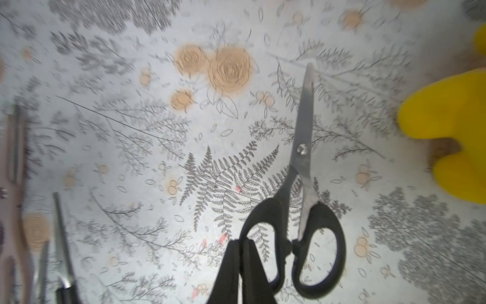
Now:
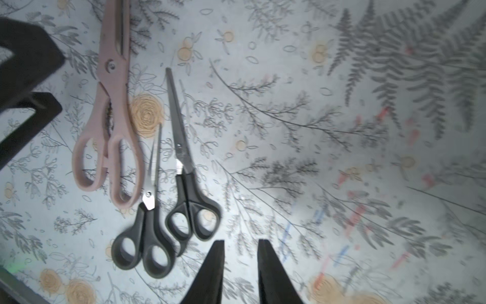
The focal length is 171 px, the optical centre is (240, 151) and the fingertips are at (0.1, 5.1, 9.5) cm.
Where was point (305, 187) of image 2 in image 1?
[166, 299]
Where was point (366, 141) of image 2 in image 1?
[212, 261]
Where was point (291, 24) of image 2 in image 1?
[151, 163]
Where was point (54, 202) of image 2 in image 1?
out of view
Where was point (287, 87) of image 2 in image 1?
[149, 213]
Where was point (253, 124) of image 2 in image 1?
[124, 243]
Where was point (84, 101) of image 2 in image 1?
out of view
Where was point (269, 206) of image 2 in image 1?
out of view
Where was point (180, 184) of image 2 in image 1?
[59, 298]
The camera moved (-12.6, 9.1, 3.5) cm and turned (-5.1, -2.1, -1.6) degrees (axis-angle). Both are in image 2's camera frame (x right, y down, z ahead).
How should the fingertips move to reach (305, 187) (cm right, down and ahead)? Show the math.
In image 1: (166, 299)
Lens distortion: small
Without the rotation = (166, 299) rotated by (5.1, 2.1, 1.6) degrees = (174, 271)
Shift in x = 174 - 305 = -131 px
Pixels from centre = 174 - 240 = -66 px
Depth = (focal length * move right - pixels from centre * move ahead) / shift = (171 * (-12.6) - (-66) * 3.5) / (-131) = (-2154.6 - (-231)) / (-131) = -1923.6 / (-131) = 14.7 cm
Right of the camera ~ 5.6 cm
Down from the camera ~ 2.9 cm
Offset = (right, down, depth) - fingertips = (5.6, 2.9, 14.7) - (0.1, 5.1, 9.5) = (5.5, -2.2, 5.2) cm
Would closing now pinch that exact spot? no
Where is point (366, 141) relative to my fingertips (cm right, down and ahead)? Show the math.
In image 1: (212, 261)
Lens distortion: small
Without the rotation = (212, 261) rotated by (5.1, 2.1, 1.6) degrees = (217, 239)
Shift in x = 217 - 366 = -149 px
Pixels from centre = 217 - 240 = -23 px
Depth = (focal length * move right - pixels from centre * move ahead) / shift = (171 * (-12.6) - (-23) * 3.5) / (-149) = (-2154.6 - (-80.5)) / (-149) = -2074.1 / (-149) = 13.9 cm
Right of the camera = (x - centre x) * depth / focal length = (366 - 240) * 13.9 / 171 = 10.2 cm
Down from the camera = (y - centre y) * depth / focal length = (141 - 151) * 13.9 / 171 = -0.8 cm
Offset = (right, down, depth) - fingertips = (10.2, -0.8, 13.9) - (0.1, 5.1, 9.5) = (10.1, -5.9, 4.4) cm
Would closing now pinch that exact spot? no
